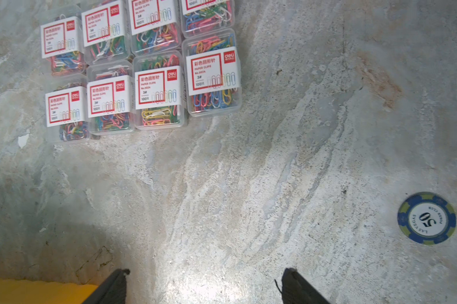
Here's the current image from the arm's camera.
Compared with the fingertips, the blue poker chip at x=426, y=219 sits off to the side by 194 mm to the right.
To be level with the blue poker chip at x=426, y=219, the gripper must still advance 71 mm.
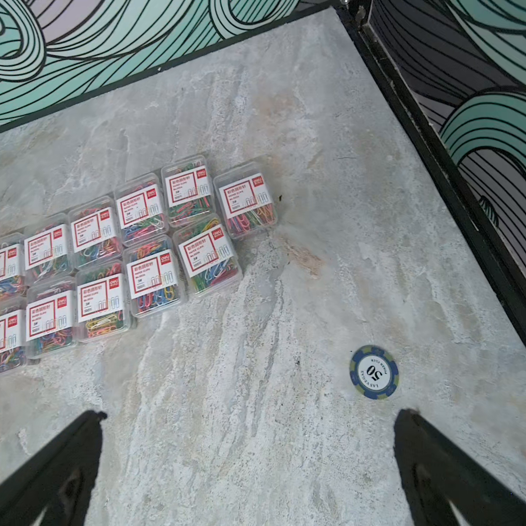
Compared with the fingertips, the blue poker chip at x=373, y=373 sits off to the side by 113 mm to the right.
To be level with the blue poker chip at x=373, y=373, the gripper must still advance 128 mm.
